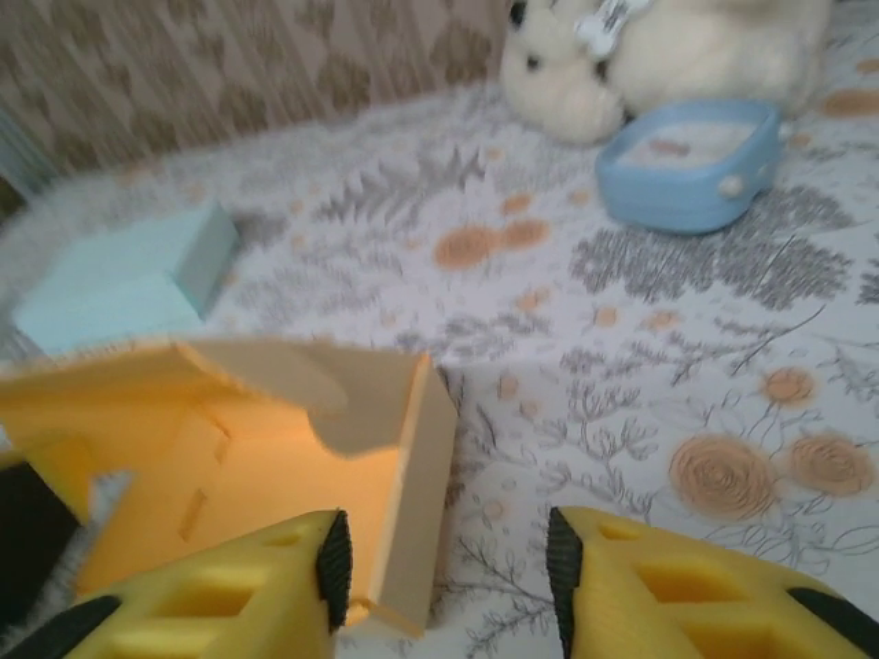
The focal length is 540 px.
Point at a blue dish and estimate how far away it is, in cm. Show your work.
Location: (697, 199)
Edge pixels: (596, 167), (778, 167)
Size in the image = 778 - 596 = 182 px
Physical size ~ 10.1 cm
Depth = focal length * physical size / size in the image = 540 * 10.1 / 182 = 30.0 cm
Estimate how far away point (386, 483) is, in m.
0.255
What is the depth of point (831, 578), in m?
0.187
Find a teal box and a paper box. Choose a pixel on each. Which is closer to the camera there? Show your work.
Teal box: at (142, 280), depth ~ 39.1 cm
Paper box: at (242, 435), depth ~ 29.8 cm
Depths: 29.8 < 39.1
Answer: paper box
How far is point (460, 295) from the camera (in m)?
0.345
